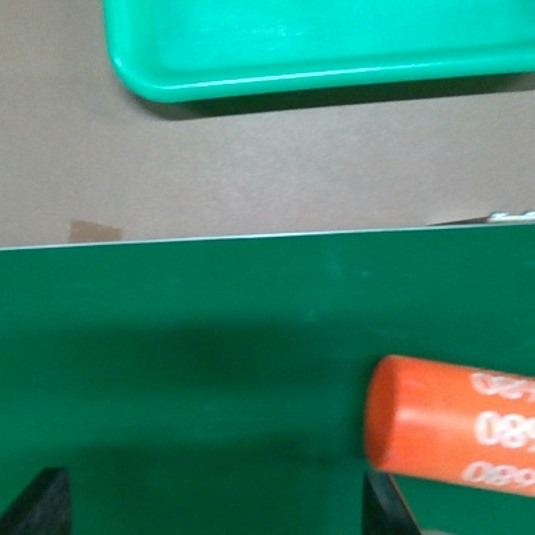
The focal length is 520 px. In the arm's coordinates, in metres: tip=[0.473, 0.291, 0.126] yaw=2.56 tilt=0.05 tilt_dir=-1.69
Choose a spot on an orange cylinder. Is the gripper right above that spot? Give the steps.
Orange cylinder: pixel (489, 430)
Where the gripper would land: (232, 423)
Error right in the picture ≈ 0.097 m
Error up in the picture ≈ 0.007 m
Picture right, in the arm's axes = (cos(yaw), sin(yaw)) = (cos(2.56), sin(2.56)) = (-0.836, 0.549)
Picture up, in the arm's axes = (-sin(yaw), cos(yaw)) = (-0.549, -0.836)
Move = error right × picture right + error up × picture up = 0.097 × (-0.836, 0.549) + 0.007 × (-0.549, -0.836) = (-0.085, 0.047) m
New position = tip + move = (0.473, 0.291) + (-0.085, 0.047) = (0.388, 0.338) m
Length of the move = √((-0.085)² + 0.047²) = 0.097 m
Lined up (within 0.02 m)? 0.097 ≥ 0.02, so no
